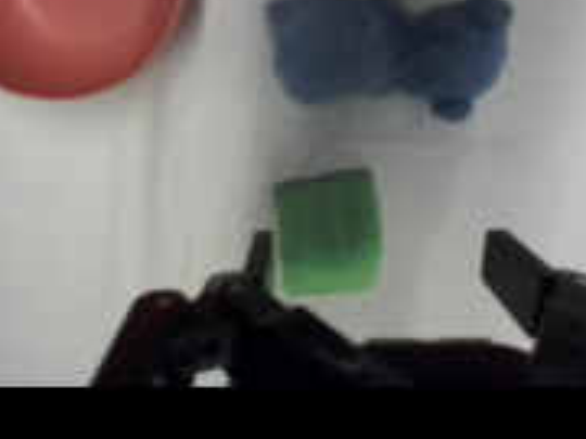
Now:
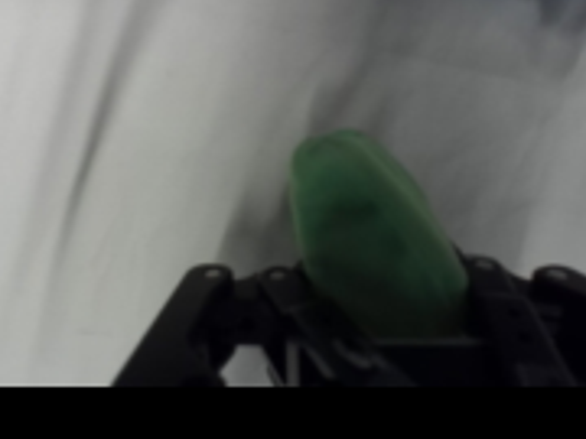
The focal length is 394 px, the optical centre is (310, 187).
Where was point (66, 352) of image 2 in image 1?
hidden
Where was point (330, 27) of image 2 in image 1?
[290, 131]
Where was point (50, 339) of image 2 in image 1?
hidden
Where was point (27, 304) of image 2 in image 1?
hidden
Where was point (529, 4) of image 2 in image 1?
[410, 97]
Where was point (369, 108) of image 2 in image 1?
[321, 173]
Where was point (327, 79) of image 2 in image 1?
[294, 160]
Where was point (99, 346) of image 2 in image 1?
hidden
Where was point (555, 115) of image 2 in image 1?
[435, 159]
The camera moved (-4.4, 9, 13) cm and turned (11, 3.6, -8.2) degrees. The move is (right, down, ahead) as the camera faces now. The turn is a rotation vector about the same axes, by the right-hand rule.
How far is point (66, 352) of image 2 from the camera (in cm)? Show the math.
Same point in image 1: hidden, so can't triangulate
Depth by eye ~ 20.0 cm
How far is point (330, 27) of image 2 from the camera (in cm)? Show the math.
Same point in image 1: (290, 131)
Lens distortion: small
With the camera's turn undone = (290, 131) rotated by (-11, -3.6, 8.2) degrees = (268, 203)
Disparity in y = 203 - 27 = 176 px
Pixels from centre = 203 - 187 = 16 px
Depth = (focal length * move down - pixels from centre * move ahead) / disparity = (394 * 9 - 16 * 13) / 176 = (3546 - 208) / 176 = 3338 / 176 = 19.0 cm
